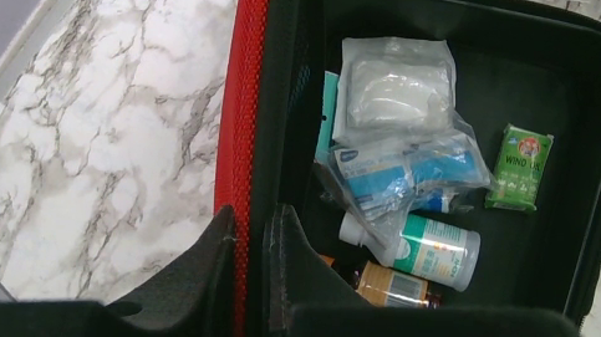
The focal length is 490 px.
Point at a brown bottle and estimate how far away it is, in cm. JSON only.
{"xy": [383, 286], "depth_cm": 35.8}
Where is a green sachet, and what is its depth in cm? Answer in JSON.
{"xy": [525, 149], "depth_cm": 36.4}
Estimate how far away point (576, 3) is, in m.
0.399
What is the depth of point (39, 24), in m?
0.534
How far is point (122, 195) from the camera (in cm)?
47.3
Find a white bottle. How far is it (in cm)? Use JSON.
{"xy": [433, 250], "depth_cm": 35.0}
